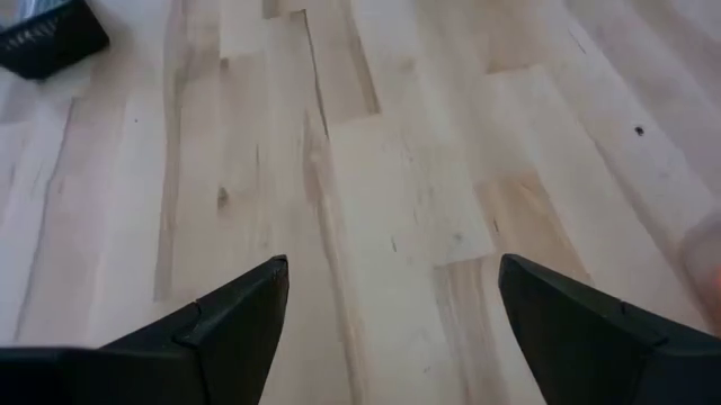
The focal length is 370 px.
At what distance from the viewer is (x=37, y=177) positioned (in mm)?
300

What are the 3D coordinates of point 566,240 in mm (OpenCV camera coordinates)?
(121, 21, 217)

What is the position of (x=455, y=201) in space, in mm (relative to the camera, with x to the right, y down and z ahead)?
(60, -3, 238)

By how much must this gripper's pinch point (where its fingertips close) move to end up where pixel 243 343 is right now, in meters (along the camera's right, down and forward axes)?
(-0.035, 0.010, -0.034)

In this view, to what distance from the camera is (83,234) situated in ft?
0.87

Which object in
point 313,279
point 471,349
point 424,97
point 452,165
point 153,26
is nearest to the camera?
point 471,349

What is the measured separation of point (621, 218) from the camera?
21.8 cm

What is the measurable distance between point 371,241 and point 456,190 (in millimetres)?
66

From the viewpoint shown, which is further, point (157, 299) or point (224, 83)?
point (224, 83)

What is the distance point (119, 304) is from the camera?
0.24 metres

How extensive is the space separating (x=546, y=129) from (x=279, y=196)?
0.635ft

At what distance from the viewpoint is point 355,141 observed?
272 millimetres

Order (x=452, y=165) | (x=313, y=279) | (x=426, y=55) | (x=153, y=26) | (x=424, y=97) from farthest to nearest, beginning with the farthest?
(x=153, y=26) > (x=426, y=55) > (x=424, y=97) > (x=452, y=165) > (x=313, y=279)

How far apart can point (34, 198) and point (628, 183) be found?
0.43m

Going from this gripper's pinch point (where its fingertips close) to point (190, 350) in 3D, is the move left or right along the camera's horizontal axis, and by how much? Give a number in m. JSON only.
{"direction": "left", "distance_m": 0.038}

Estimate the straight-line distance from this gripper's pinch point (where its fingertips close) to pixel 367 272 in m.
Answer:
0.12

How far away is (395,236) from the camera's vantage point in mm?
233

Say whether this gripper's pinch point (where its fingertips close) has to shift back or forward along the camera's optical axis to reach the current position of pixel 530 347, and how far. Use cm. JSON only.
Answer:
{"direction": "back", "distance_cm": 1.9}

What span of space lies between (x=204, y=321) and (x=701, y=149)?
0.30m

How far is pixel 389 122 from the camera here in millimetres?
276

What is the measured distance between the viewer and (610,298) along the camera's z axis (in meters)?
0.08

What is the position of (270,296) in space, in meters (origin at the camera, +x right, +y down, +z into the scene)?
(-0.023, 0.022, 0.089)

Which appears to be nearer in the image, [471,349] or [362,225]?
[471,349]

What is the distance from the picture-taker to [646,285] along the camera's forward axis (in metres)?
0.20

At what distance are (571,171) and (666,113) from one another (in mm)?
83

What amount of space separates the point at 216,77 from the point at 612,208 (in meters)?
0.33

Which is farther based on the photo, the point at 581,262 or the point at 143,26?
the point at 143,26
